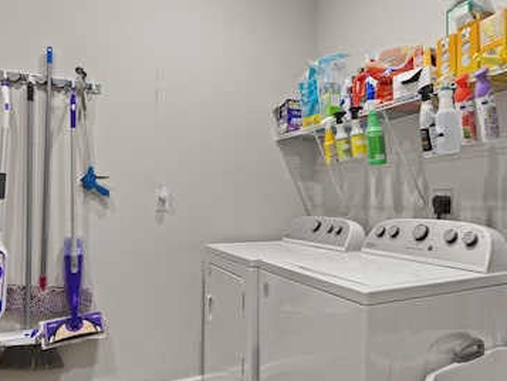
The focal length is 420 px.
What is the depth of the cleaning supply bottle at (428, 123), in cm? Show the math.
Edge pixels: (427, 85), (427, 153)
True size ≈ 25.7 cm
Size in pixels = 153 - 85 = 68 px
Depth = focal length × true size / size in pixels = 420 × 25.7 / 68 = 158.7 cm
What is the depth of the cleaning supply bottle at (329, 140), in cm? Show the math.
Edge pixels: (327, 118), (330, 164)
True size ≈ 23.8 cm
Size in pixels = √((330 - 327)² + (164 - 118)²) = 46 px
Depth = focal length × true size / size in pixels = 420 × 23.8 / 46 = 217.3 cm
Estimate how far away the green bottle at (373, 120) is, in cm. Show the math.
Edge pixels: (368, 77), (377, 165)
True size ≈ 38.4 cm
Size in pixels = √((377 - 368)² + (165 - 77)²) = 88 px
Depth = focal length × true size / size in pixels = 420 × 38.4 / 88 = 183.3 cm
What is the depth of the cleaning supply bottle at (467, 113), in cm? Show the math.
Edge pixels: (462, 75), (468, 143)
True size ≈ 23.1 cm
Size in pixels = √((468 - 462)² + (143 - 75)²) = 68 px
Depth = focal length × true size / size in pixels = 420 × 23.1 / 68 = 142.7 cm
